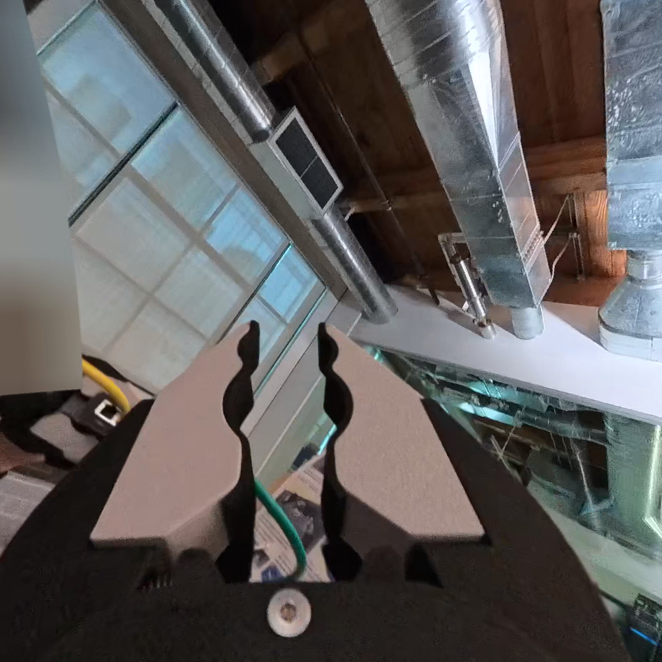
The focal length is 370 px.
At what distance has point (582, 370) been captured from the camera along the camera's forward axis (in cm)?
277.0

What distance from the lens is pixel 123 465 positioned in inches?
2.79

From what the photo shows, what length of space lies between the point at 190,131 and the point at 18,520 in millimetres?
3242

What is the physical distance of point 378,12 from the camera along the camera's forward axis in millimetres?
1631

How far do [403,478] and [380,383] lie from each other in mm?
32

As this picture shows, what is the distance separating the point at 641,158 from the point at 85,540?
2.22m

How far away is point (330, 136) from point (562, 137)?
170.9cm

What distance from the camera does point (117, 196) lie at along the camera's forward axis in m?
2.72

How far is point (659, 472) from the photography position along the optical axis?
3.96m

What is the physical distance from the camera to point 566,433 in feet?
13.58

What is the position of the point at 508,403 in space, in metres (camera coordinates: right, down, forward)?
(1.983, 0.865, 4.408)

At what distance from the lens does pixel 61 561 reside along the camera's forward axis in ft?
0.17

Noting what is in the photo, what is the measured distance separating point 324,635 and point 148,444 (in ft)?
0.17

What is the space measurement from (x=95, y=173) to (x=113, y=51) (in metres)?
0.83

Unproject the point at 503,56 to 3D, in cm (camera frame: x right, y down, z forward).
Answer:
(70.3, -113.9, 172.1)

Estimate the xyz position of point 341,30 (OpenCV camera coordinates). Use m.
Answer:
(0.037, -1.676, 2.224)

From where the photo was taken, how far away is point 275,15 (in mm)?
2647

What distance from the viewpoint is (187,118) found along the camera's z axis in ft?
9.84
